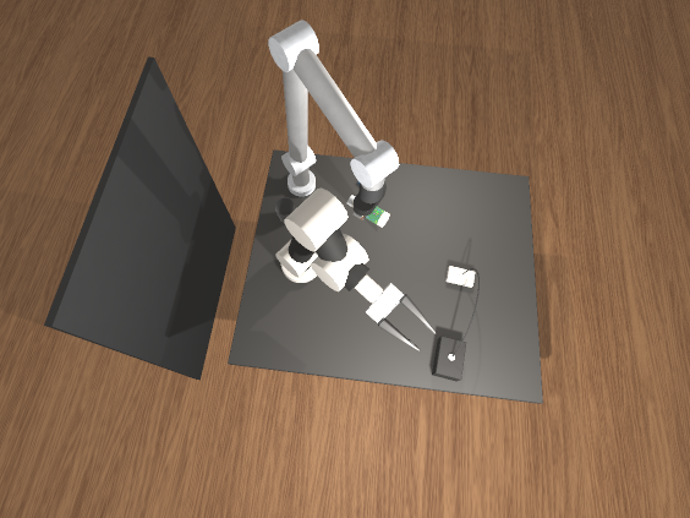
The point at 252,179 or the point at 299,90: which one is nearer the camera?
point at 299,90

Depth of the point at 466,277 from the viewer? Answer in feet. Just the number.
4.6

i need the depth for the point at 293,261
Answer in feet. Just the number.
4.2

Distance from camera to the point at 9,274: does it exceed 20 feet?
no

